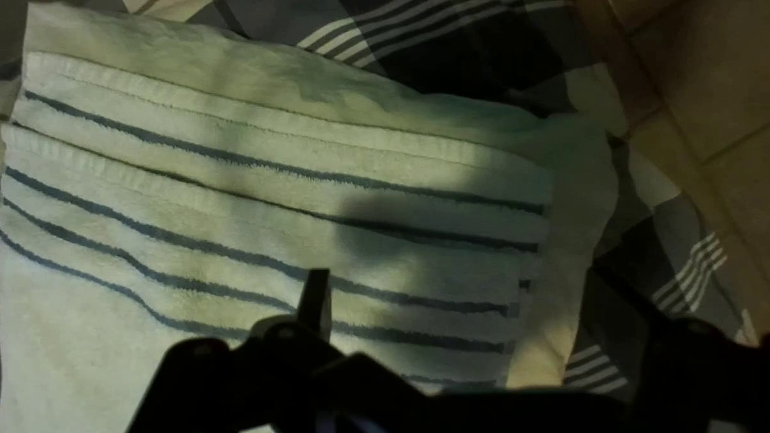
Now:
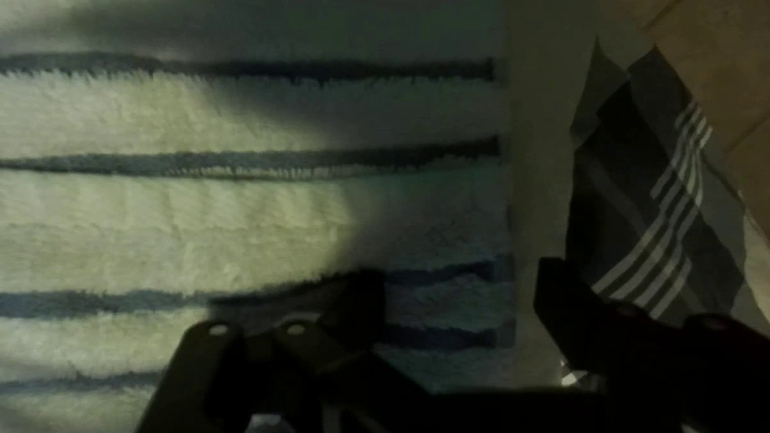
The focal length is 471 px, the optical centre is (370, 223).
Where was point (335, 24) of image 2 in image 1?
[472, 185]
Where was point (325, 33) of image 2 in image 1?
[467, 188]
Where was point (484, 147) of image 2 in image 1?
[532, 252]
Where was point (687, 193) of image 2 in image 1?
[684, 300]
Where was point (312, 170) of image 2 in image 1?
[447, 247]
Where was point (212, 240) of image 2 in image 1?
[399, 269]
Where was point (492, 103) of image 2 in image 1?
[540, 231]
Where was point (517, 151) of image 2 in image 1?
[551, 255]
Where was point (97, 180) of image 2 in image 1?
[358, 233]
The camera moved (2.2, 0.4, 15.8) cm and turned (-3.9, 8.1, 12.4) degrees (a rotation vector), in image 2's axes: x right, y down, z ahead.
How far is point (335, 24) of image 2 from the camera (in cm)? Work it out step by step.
Same point in image 1: (472, 185)
Lens distortion: small
Without the rotation = (472, 185) rotated by (3.9, -8.1, -12.4) degrees = (391, 140)
Disparity in y = 140 - 24 = 116 px
Pixels from centre = 140 - 223 = -83 px
Depth = (focal length * move down - pixels from centre * move ahead) / disparity = (471 * 0.4 - (-83) * 15.8) / 116 = (188.4 - (-1311.4)) / 116 = 1499.8 / 116 = 12.9 cm
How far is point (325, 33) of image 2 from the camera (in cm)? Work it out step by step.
Same point in image 1: (467, 188)
Lens distortion: small
Without the rotation = (467, 188) rotated by (3.9, -8.1, -12.4) degrees = (387, 144)
Disparity in y = 144 - 33 = 111 px
Pixels from centre = 144 - 223 = -79 px
Depth = (focal length * move down - pixels from centre * move ahead) / disparity = (471 * 0.4 - (-79) * 15.8) / 111 = (188.4 - (-1248.2)) / 111 = 1436.6 / 111 = 12.9 cm
